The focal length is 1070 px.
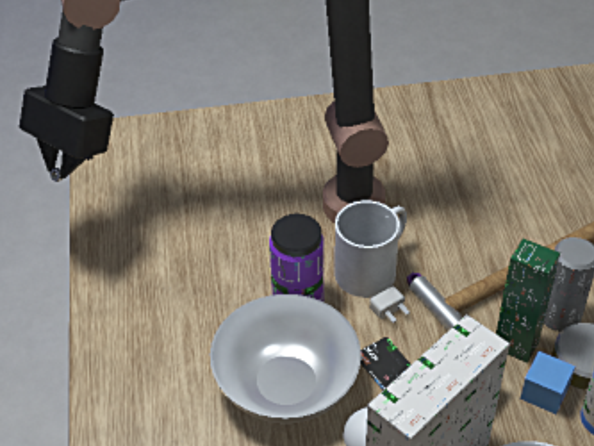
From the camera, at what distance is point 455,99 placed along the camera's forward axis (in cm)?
174.7

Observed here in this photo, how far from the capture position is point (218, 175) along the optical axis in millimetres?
1639

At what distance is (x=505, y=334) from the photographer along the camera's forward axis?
1.382m

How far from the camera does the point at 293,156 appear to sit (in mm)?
1665

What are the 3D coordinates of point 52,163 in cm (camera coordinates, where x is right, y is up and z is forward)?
(-32.0, 7.8, 138.6)

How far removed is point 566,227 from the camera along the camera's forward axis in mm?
1556

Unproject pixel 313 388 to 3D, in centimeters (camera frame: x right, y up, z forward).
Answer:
(2.0, -20.9, 137.2)

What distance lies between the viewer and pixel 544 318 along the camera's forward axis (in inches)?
56.23

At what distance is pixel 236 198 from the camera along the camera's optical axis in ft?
5.266

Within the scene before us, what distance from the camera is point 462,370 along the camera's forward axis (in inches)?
44.96

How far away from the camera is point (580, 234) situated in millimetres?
1512
